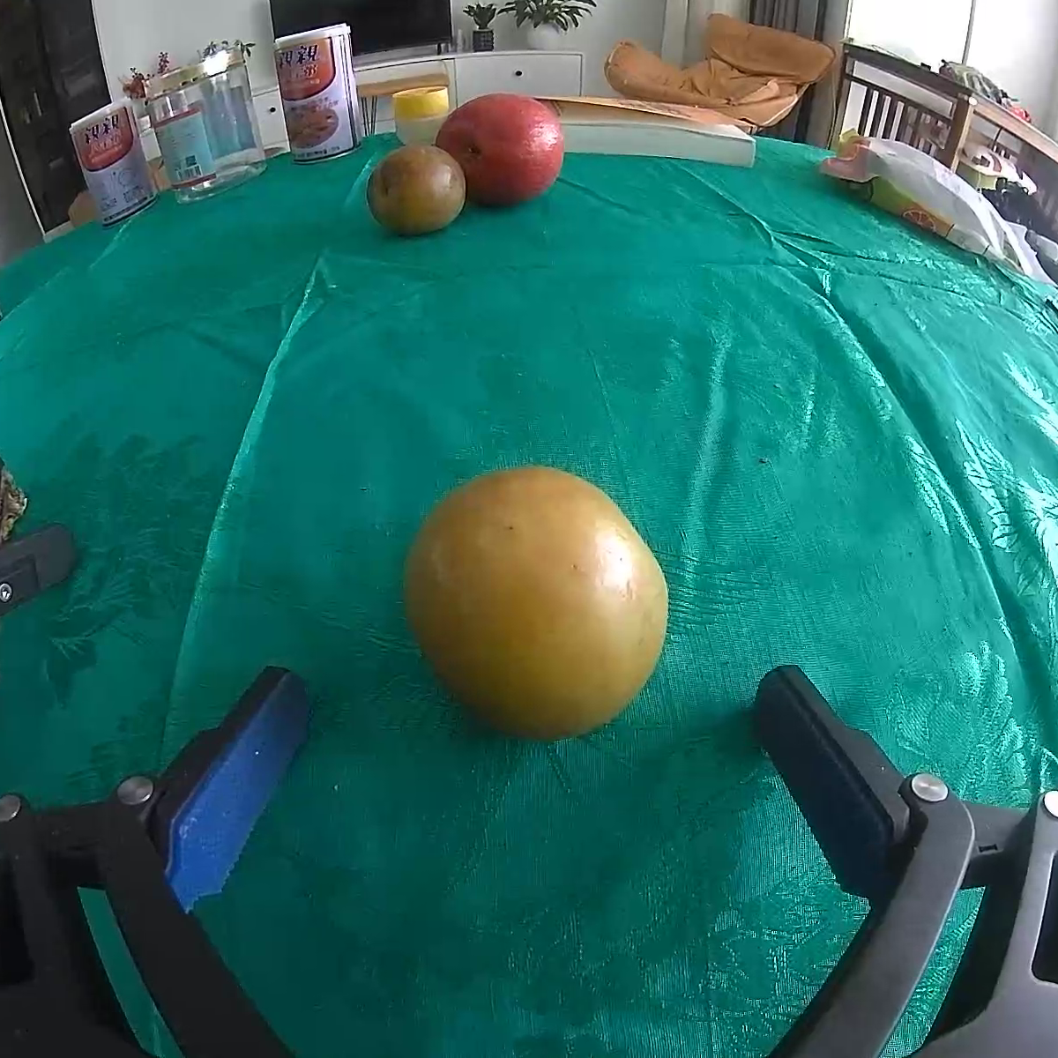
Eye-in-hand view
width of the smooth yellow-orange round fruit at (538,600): 1.6 inches.
